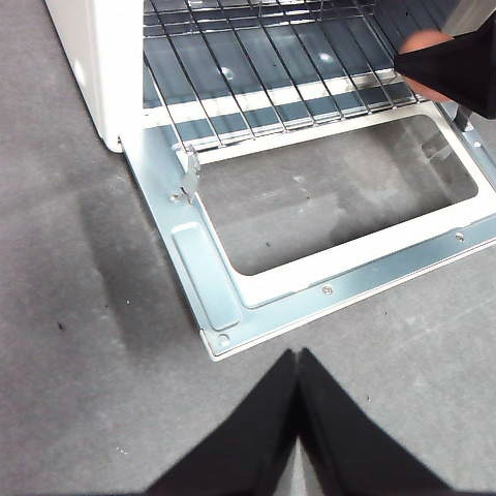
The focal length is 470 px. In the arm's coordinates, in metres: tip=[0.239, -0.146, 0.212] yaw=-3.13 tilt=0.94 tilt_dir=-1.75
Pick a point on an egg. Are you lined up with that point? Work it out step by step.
Egg: pixel (427, 38)
Going straight down, the gripper lands at: (219, 465)
Gap right in the picture ≈ 0.122 m
Gap up in the picture ≈ 0.294 m
Picture right, in the arm's axes = (cos(yaw), sin(yaw)) = (cos(-3.13), sin(-3.13)) = (-1.000, -0.012)
Picture up, in the arm's axes = (-sin(yaw), cos(yaw)) = (0.012, -1.000)
Move = gap right × picture right + gap up × picture up = 0.122 × (-1.000, -0.012) + 0.294 × (0.012, -1.000) = (-0.118, -0.295) m
Target = tip + move = (0.239, -0.146) + (-0.118, -0.295) = (0.121, -0.441) m
Distance to move = √((-0.118)² + (-0.295)²) = 0.318 m
Lined up (within 0.02 m)? 0.318 ≥ 0.02, so no
